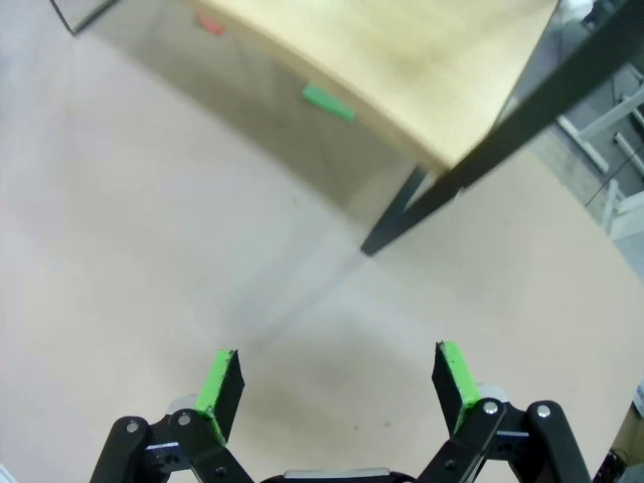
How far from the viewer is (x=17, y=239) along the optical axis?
25.1 centimetres

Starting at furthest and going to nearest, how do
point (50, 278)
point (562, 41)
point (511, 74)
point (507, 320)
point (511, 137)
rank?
point (562, 41) → point (507, 320) → point (50, 278) → point (511, 74) → point (511, 137)

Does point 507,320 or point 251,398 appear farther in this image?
point 507,320

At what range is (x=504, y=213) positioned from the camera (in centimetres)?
31.6

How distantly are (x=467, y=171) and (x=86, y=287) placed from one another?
0.949 ft

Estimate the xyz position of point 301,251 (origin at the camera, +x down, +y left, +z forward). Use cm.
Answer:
(-0.1, 1.7, 28.5)

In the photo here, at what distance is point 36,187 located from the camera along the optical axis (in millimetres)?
261

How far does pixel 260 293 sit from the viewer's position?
0.276 m

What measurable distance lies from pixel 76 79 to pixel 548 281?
0.522 metres

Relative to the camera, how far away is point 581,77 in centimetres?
6.2

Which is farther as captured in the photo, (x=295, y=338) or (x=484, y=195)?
(x=484, y=195)

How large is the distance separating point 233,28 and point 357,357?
0.791 feet

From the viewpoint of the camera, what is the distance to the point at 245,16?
0.131 m

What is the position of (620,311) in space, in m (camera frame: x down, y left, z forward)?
(0.071, -0.354, 0.322)

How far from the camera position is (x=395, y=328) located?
28.5 cm

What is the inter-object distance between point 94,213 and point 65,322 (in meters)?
0.097

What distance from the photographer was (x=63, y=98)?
0.277 m
